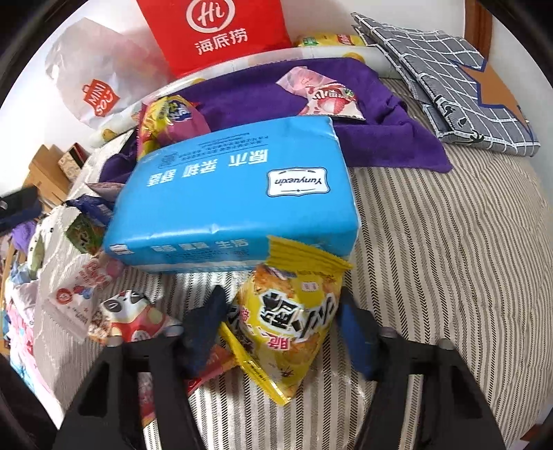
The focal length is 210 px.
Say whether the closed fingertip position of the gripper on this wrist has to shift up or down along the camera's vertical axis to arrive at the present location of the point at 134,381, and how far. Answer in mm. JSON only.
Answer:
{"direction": "down", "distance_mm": 21}

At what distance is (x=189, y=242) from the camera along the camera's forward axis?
9.4 cm

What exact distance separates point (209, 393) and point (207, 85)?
37.6cm

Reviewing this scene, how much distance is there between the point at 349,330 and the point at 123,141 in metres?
0.470

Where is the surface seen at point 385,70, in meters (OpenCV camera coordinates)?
(0.161, -0.254, 0.225)

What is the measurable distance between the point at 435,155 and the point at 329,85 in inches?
5.65

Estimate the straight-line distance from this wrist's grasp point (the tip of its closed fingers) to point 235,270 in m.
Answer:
0.034

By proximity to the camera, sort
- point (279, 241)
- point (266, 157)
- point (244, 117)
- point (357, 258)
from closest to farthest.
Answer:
point (279, 241) → point (266, 157) → point (357, 258) → point (244, 117)

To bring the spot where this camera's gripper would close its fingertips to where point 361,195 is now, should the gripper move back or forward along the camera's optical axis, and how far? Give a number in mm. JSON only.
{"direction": "forward", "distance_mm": 22}

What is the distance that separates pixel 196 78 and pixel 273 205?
322 mm

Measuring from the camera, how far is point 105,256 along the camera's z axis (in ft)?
0.359

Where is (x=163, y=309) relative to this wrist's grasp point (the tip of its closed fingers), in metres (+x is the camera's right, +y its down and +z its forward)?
(-0.088, 0.019, 0.007)

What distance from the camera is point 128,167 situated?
0.212 m

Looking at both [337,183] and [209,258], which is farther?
[209,258]

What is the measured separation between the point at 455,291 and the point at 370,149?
0.122 meters

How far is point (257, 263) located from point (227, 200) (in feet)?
0.136

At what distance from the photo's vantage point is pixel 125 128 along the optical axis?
1.021ft

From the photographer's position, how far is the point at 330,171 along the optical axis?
92 millimetres

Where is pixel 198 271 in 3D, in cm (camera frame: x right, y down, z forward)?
(-5.7, 2.5, 13.9)

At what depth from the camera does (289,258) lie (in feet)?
0.277

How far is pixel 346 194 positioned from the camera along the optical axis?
3.40 inches

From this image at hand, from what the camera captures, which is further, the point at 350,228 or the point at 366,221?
the point at 366,221

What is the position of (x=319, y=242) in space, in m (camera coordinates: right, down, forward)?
(0.017, 0.003, 0.091)

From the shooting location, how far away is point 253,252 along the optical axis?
104 millimetres

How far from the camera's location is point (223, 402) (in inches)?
3.94

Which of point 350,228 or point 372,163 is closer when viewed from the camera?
point 350,228

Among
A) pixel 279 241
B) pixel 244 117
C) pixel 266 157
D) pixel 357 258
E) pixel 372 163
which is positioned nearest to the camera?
pixel 279 241
